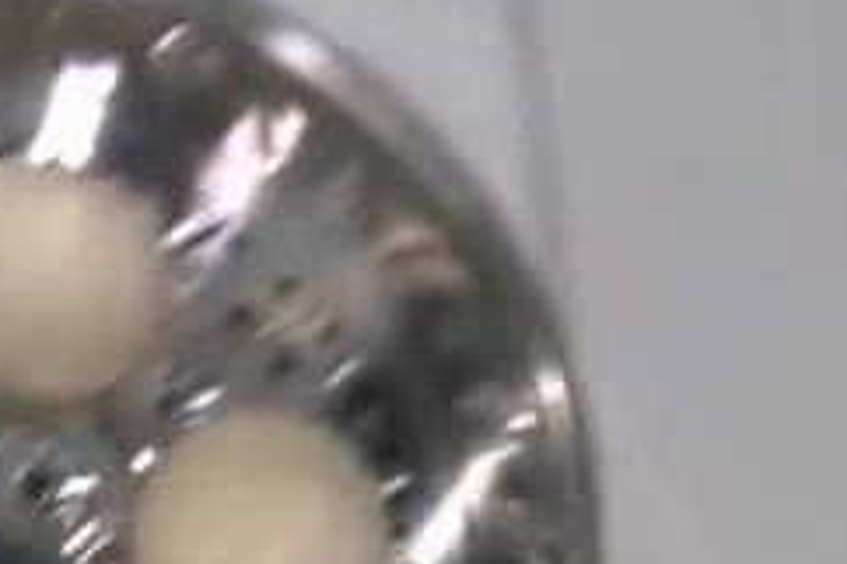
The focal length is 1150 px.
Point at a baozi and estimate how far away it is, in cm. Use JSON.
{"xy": [36, 282], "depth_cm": 32.1}
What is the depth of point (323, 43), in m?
0.368
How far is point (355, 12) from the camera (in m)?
0.724
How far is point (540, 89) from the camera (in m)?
0.749
